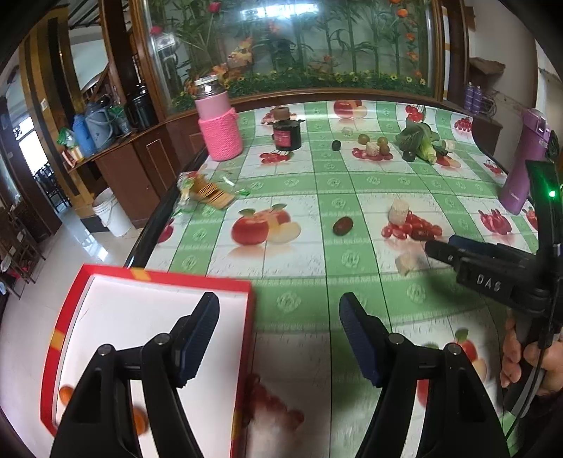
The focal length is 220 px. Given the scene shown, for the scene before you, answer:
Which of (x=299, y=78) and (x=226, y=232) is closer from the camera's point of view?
(x=226, y=232)

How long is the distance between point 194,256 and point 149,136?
1255 millimetres

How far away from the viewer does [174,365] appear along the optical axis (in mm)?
62

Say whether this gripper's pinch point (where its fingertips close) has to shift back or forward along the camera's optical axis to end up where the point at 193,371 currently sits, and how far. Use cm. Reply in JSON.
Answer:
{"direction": "back", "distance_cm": 6.2}

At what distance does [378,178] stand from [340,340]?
0.882ft

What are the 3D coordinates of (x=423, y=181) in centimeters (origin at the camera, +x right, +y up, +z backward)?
(25.0, 9.8, -31.0)

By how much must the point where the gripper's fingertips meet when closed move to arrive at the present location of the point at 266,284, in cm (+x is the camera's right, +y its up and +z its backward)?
(-1.3, -1.3, -9.2)

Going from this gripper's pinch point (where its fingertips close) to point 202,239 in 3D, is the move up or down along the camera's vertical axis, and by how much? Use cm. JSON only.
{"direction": "up", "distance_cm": 3.3}

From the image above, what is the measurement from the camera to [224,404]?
0.448 ft

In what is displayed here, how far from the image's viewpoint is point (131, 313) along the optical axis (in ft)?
0.641

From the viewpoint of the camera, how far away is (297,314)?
7.71 inches

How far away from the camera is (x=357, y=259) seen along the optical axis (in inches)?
8.97

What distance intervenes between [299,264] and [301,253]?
0.015m

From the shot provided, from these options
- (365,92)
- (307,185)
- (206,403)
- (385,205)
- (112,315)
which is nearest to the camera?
(206,403)

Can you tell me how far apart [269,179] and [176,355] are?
0.322 meters

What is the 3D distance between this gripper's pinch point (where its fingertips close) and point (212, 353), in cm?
9.9

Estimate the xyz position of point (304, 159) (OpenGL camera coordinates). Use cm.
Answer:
(4.7, 14.9, -39.0)

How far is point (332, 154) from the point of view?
1.299 ft

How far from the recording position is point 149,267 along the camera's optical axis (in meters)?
0.255

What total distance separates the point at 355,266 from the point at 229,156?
344 millimetres

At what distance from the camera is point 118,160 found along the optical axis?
107.0 centimetres

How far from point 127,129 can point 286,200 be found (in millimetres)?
1441

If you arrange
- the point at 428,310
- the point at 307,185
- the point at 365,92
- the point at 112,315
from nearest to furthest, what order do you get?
the point at 428,310, the point at 112,315, the point at 307,185, the point at 365,92

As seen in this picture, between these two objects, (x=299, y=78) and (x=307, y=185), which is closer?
(x=307, y=185)

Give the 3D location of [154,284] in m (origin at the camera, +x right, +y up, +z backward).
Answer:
(-0.143, -0.052, -0.215)

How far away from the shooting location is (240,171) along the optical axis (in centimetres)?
38.8
